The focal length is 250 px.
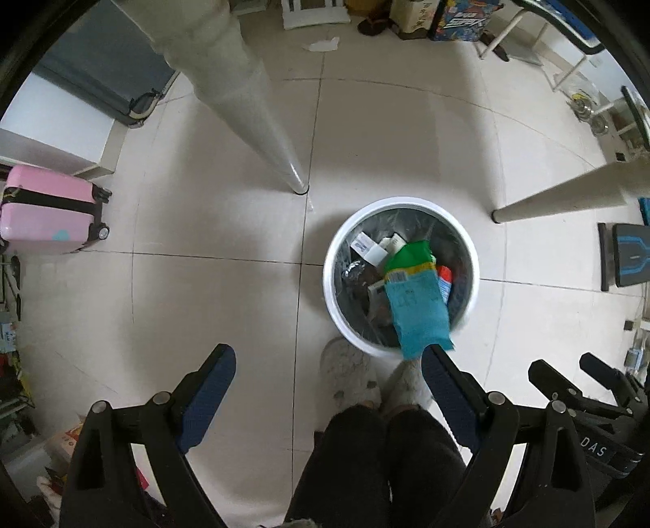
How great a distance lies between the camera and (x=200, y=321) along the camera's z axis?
2.127ft

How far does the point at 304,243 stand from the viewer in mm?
627

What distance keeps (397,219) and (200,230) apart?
52.3cm

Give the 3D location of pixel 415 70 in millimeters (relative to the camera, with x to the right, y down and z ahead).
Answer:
(298, -688, 585)

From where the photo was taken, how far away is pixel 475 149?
58.9 centimetres

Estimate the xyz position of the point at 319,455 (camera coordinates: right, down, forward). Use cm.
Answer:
(-1.4, 33.3, 37.7)

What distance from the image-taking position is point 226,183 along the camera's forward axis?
0.63 m

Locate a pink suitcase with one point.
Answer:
(45, 207)

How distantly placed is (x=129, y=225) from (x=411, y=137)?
3.103ft

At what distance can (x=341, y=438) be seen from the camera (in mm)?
407

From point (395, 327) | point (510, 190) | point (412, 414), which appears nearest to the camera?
point (395, 327)

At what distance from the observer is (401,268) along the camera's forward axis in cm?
40.1

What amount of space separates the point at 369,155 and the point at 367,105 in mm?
176

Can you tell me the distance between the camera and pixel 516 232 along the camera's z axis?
593mm

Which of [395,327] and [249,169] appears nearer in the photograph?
[395,327]

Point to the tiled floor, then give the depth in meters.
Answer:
(203, 228), 0.635 meters

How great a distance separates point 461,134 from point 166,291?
102.1 cm

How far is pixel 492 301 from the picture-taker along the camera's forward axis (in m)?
0.61

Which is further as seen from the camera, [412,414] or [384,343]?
[412,414]
